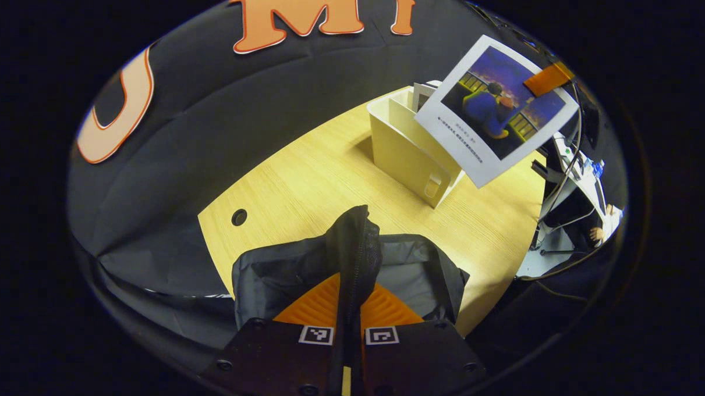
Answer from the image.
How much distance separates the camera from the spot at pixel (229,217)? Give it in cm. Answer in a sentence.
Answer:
The spot at pixel (229,217) sits 45.5 centimeters from the camera.
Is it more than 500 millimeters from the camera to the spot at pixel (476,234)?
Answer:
No.
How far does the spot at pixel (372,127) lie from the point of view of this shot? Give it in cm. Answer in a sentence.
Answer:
Measured from the camera, the spot at pixel (372,127) is 38.5 centimeters away.
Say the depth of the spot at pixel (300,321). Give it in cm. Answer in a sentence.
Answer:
In camera coordinates, the spot at pixel (300,321) has a depth of 7.1 centimeters.
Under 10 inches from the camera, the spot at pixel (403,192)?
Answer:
No.
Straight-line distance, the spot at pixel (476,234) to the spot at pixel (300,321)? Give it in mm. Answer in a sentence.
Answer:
The segment joining the spot at pixel (476,234) and the spot at pixel (300,321) has a length of 437 millimeters.
